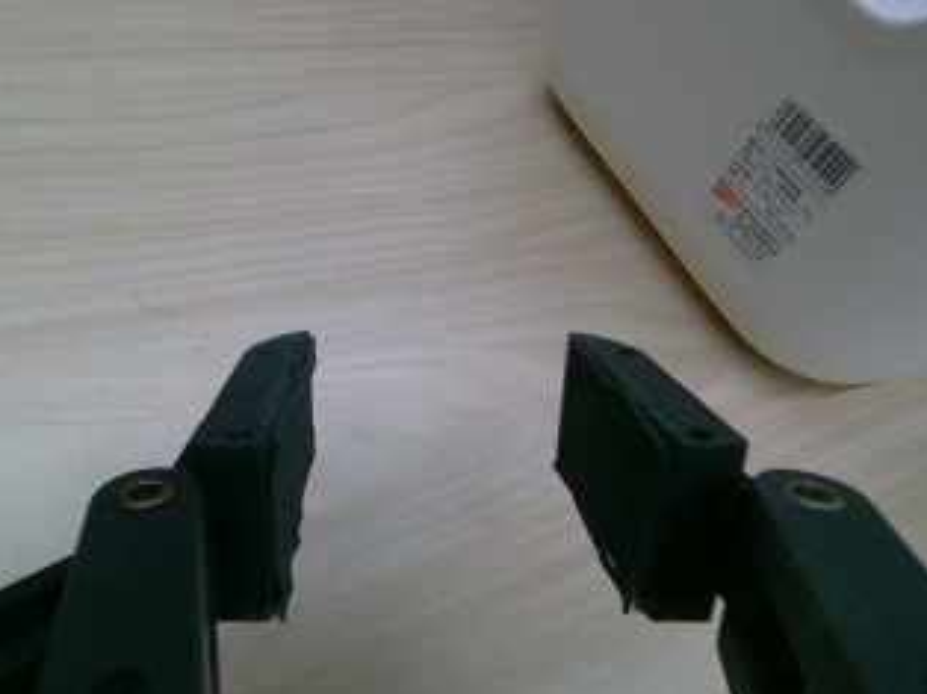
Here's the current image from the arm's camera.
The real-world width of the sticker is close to 1.3 in.
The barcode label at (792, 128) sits 5.9 in from the camera.
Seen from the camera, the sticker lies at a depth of 6.0 in.
